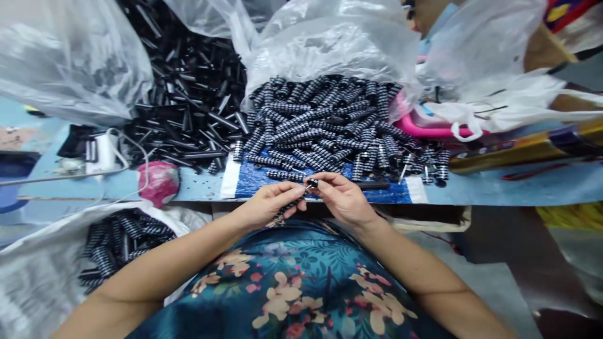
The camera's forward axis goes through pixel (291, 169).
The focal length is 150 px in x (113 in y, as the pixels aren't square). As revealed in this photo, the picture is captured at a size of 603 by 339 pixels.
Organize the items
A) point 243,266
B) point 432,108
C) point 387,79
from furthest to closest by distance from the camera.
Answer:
1. point 432,108
2. point 387,79
3. point 243,266

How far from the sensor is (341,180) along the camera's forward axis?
25.2 cm

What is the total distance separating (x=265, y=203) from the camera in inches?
8.61

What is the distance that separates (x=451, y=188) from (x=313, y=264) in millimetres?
400

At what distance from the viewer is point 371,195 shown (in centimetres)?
35.1

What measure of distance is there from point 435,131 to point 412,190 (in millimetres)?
189

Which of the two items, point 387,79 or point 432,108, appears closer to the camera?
point 387,79

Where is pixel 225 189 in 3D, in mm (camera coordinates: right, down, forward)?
(-162, 66, 361)

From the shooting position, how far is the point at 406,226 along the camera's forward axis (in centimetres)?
48.6

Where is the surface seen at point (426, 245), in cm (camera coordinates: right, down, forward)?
(89.7, 66.6, 97.1)

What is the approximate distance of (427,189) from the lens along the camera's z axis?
0.357 metres

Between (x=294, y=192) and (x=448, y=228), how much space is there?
565mm

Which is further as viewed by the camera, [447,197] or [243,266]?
[447,197]

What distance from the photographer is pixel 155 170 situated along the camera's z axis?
343mm

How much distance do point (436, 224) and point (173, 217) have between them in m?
0.755

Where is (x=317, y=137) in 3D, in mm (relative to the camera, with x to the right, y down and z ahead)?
(65, -102, 362)

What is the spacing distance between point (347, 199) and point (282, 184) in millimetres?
111

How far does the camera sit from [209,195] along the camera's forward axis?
0.364 metres

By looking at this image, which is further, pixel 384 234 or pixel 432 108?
pixel 432 108

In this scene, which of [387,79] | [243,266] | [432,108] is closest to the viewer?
[243,266]

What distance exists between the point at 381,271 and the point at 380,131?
1.182 ft

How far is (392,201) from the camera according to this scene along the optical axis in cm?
34.9

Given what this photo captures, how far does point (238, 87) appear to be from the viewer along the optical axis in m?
0.425
